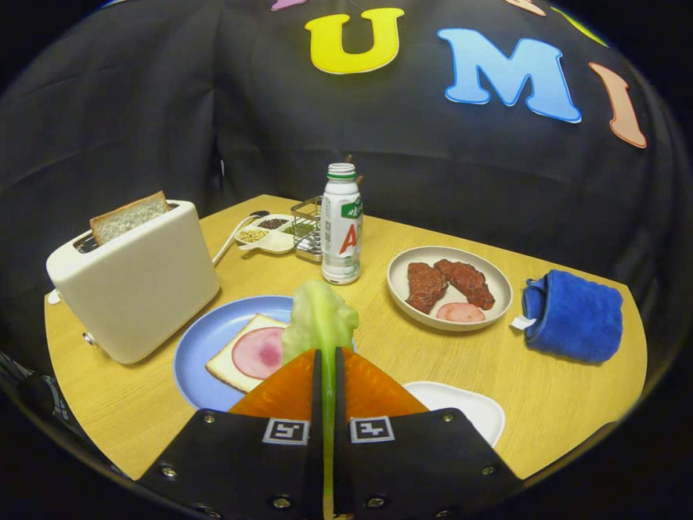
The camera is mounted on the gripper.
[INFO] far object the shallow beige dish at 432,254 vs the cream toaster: The shallow beige dish.
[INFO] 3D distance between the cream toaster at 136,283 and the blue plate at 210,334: 12.3 cm.
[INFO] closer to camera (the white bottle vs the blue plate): The blue plate.
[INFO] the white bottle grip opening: 5.9 cm.
